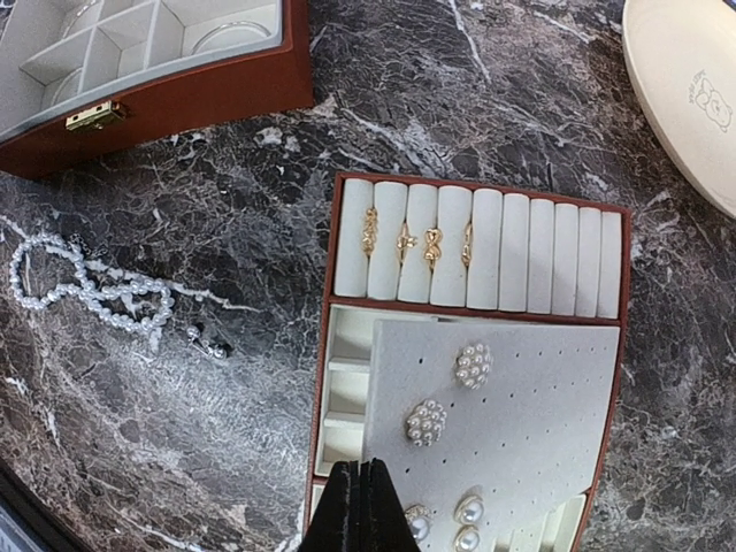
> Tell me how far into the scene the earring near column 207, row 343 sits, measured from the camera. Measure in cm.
20.6
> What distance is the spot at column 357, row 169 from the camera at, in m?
0.207
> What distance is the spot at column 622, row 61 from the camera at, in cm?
19.9
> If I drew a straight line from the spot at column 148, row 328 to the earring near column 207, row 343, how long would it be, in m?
0.038
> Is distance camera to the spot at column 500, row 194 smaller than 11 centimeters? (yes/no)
No.
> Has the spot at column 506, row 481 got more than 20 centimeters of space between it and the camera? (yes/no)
No.
